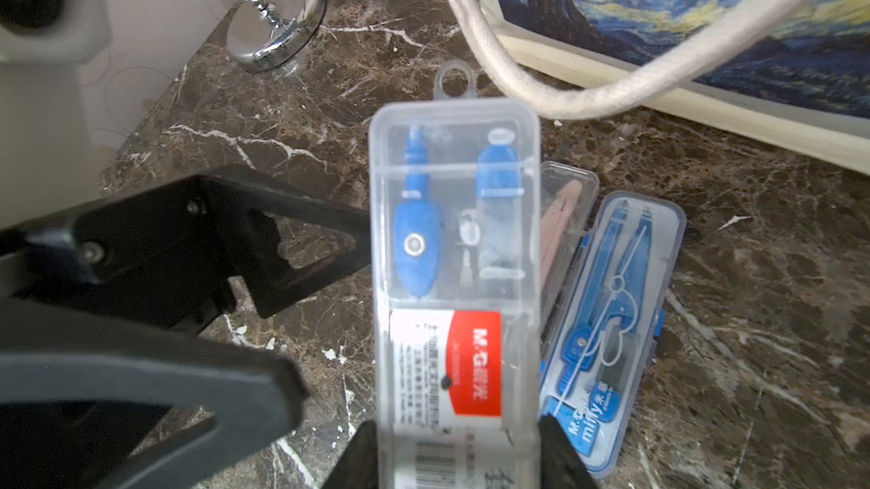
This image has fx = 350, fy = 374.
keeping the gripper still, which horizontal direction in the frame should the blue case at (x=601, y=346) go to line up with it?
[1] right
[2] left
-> 2
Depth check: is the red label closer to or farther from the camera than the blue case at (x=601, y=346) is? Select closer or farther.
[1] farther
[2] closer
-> 2
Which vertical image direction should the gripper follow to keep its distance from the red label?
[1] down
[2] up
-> 1
